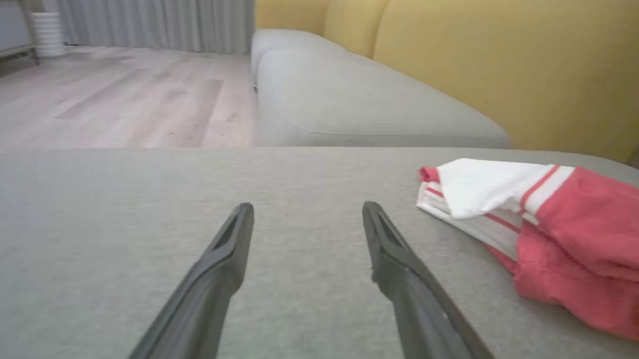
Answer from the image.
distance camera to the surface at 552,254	177 mm
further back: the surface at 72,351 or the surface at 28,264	The surface at 28,264
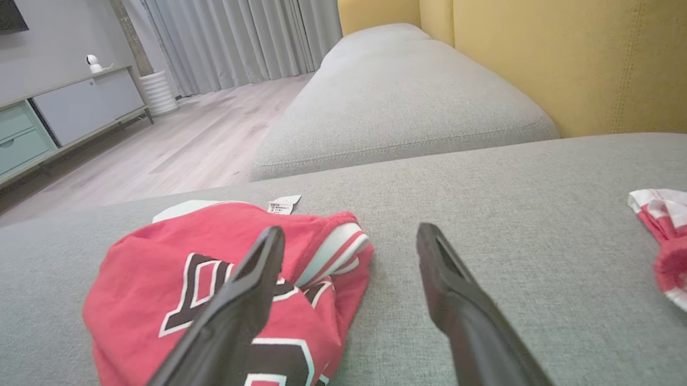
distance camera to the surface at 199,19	3414 mm
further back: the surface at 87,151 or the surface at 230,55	The surface at 230,55
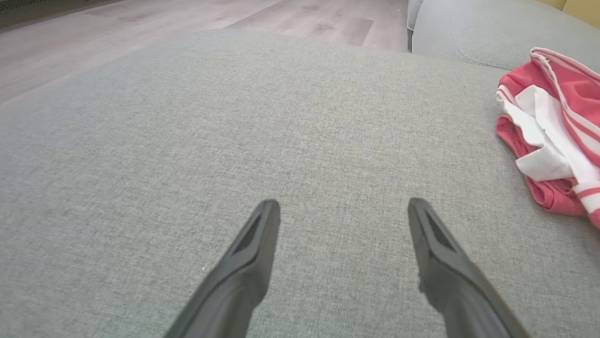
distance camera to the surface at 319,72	338 mm
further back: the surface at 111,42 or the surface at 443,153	The surface at 111,42
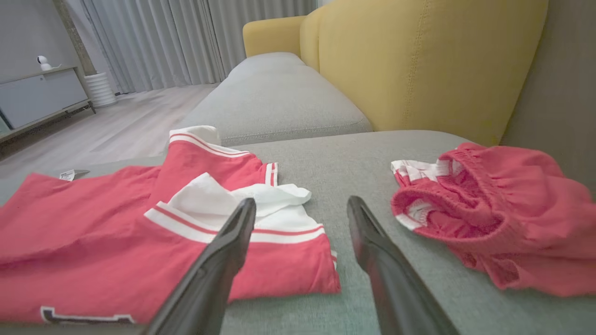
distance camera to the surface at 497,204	166 mm
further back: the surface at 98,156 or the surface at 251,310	The surface at 98,156
